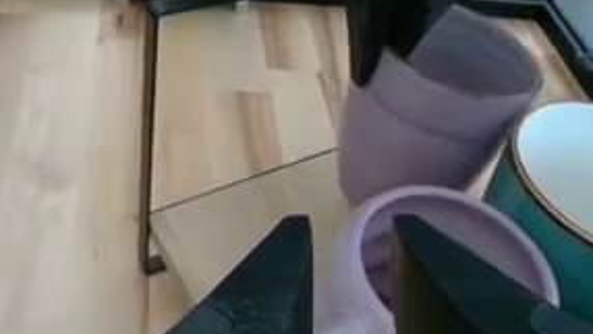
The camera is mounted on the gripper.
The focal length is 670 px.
Depth-wise, of pixel column 104, row 69 and pixel column 229, row 264, the nearer is pixel column 229, row 264.
The straight-line distance between pixel column 200, row 231 and pixel column 104, row 69 is 0.207 m.
The range from the camera to pixel column 19, row 19 is 0.545 m.
The extra depth of pixel column 15, row 185 over pixel column 575, row 135 is 0.127 m.
The picture puts pixel column 535, row 241 at a depth of 0.272 m.
The estimated depth of pixel column 200, row 231 from the camera is 0.375 m.
A string stretched from pixel column 535, row 241 to pixel column 15, row 185 would measure 0.317 m.
